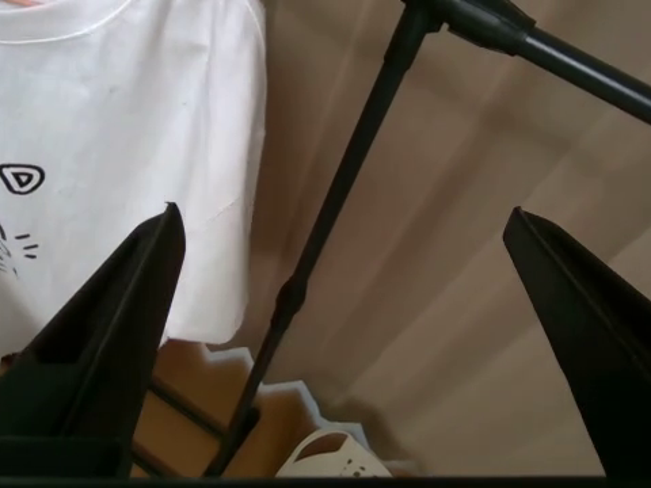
From where the camera sits, does the surface at <434, 332> lie nearer than the surface at <244, 454>?
=> Yes.
What's the depth to the surface at <320, 170>?
=> ~802 millimeters.
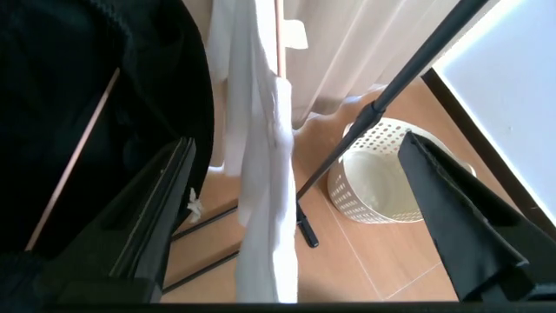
From where the camera sits, does the surface at <316, 136> lie nearer than the surface at <192, 232>?
=> No.
What's the depth to the surface at <329, 134>?
=> ~1324 millimeters.
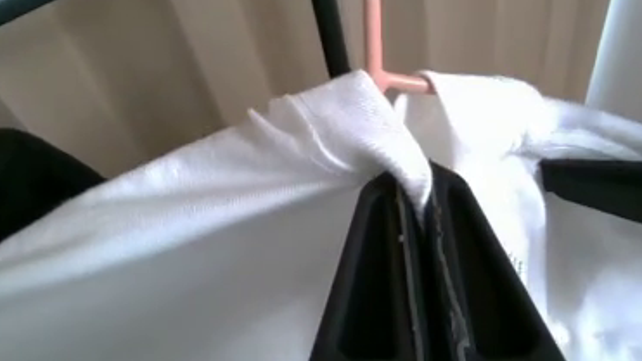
From where the camera sits, does the surface at <276, 19> lie nearer than the surface at <539, 2>?
=> Yes.
What's the depth to the surface at <274, 80>?
=> ~826 millimeters.
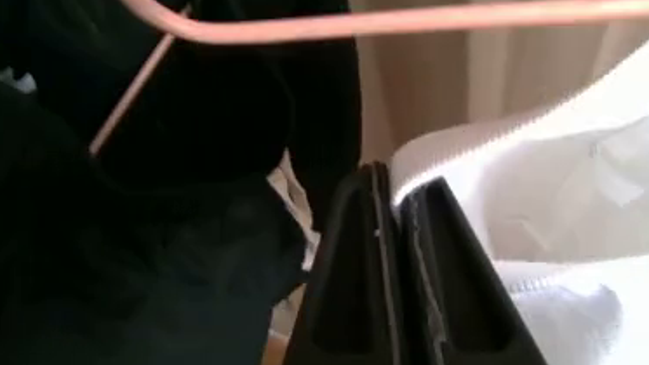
From where the camera sits, does the surface at <155, 53> lie nearer than the surface at <96, 348>?
=> No.
What's the depth to the surface at <282, 200>?
=> ~366 millimeters.
